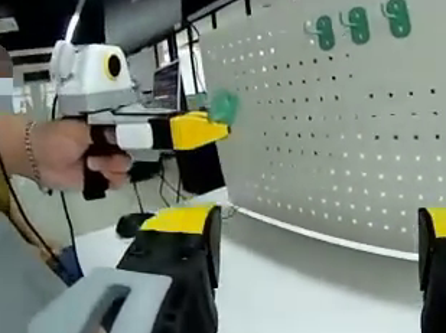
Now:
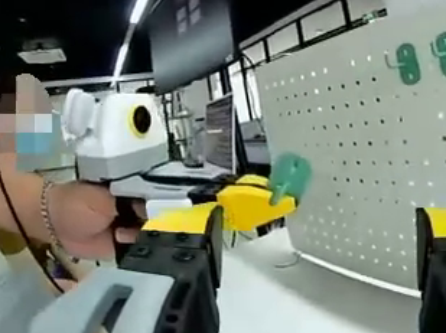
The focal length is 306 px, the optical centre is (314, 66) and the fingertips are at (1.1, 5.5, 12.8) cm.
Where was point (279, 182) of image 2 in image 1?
[215, 111]
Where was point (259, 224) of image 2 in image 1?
[199, 145]
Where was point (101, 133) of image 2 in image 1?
[82, 74]
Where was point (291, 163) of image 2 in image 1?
[225, 97]
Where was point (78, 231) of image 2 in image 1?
[56, 161]
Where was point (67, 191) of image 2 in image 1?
[48, 126]
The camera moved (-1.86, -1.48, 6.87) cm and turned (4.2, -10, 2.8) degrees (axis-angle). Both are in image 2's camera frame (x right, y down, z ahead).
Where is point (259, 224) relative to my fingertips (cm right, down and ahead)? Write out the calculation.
In image 1: (199, 145)
Lens distortion: too large to triangulate
Estimated depth ≈ 17.1 cm
Right of the camera ≈ -3.5 cm
Down from the camera ≈ 9.9 cm
From the fingertips = (right, down, depth) − fingertips = (-3.5, 9.9, 17.1) − (1.1, 5.5, 12.8) = (-4.6, 4.4, 4.3) cm
Between the fingers? no
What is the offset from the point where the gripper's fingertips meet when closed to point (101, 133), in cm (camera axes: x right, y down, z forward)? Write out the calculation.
In image 1: (82, 74)
Lens distortion: too large to triangulate
Estimated depth ≈ 18.2 cm
Right of the camera ≈ -15.7 cm
Down from the camera ≈ 5.0 cm
From the fingertips = (right, down, depth) − fingertips = (-15.7, 5.0, 18.2) − (1.1, 5.5, 12.8) = (-16.8, -0.5, 5.4) cm
Between the fingers? no
